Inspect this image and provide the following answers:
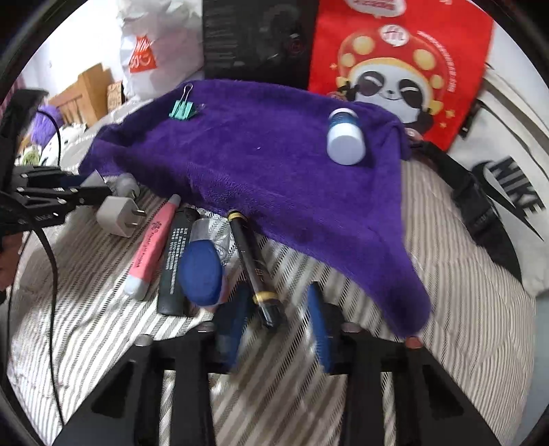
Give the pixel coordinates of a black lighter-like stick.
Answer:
(177,261)

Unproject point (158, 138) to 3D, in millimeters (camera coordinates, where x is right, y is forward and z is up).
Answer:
(-153, 217, 120)

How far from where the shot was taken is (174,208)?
0.486 feet

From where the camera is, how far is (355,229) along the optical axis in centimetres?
11.2

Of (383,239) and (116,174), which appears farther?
(116,174)

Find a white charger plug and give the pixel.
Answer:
(118, 214)

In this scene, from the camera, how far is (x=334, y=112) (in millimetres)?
212

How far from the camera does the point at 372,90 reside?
0.688 feet

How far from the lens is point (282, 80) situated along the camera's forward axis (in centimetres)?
27.2

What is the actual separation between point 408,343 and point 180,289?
4.79 inches

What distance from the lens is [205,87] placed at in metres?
0.27

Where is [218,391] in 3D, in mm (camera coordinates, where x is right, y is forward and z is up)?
(-34, 91, -89)

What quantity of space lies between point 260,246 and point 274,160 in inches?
3.62

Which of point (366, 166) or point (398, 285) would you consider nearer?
point (398, 285)

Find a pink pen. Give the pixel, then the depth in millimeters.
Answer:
(151, 247), 127 millimeters

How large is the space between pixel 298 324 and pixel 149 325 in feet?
0.31

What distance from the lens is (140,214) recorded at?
0.488ft

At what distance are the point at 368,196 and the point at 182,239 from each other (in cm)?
15.4

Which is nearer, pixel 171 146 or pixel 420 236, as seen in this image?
pixel 420 236

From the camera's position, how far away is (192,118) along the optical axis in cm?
24.5
